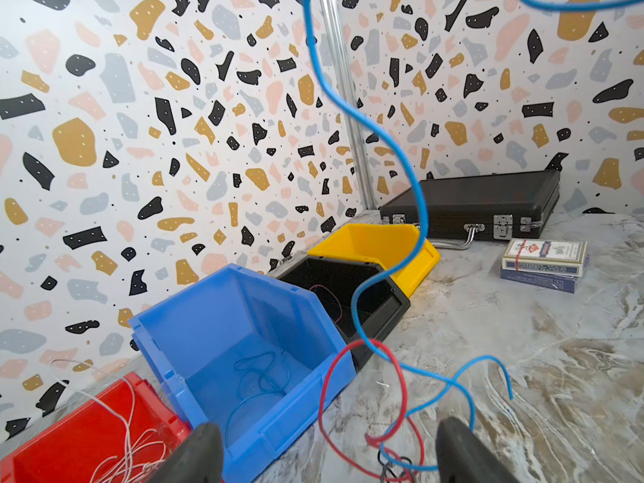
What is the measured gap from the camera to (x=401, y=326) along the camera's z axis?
415 mm

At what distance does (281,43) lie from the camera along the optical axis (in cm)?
73.4

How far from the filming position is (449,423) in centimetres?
8.3

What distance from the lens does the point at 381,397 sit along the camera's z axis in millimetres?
323

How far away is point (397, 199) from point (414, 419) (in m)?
0.489

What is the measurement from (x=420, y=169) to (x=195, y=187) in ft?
1.792

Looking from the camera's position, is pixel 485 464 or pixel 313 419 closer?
pixel 485 464

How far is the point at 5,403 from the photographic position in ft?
1.424

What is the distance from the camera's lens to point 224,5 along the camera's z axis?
2.101 ft

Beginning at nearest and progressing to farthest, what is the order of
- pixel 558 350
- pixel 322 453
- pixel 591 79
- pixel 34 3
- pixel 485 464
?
pixel 485 464, pixel 322 453, pixel 558 350, pixel 34 3, pixel 591 79

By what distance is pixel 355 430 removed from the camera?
0.296 m

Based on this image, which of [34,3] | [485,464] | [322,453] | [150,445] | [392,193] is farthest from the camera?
[392,193]

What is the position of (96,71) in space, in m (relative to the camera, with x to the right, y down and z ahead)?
(-0.351, -0.247, 0.505)

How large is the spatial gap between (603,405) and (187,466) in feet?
1.122

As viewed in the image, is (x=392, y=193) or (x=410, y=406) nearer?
(x=410, y=406)

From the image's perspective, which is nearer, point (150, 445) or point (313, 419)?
point (313, 419)

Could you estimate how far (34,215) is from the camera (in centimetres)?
45.6

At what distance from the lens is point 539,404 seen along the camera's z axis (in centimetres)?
27.1

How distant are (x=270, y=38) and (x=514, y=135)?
561mm

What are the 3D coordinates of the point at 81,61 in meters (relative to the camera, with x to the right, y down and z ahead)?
(-0.363, -0.255, 0.492)

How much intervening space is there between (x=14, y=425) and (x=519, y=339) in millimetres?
689

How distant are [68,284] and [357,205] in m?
0.709

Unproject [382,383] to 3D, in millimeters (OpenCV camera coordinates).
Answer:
(68, 150, 338)
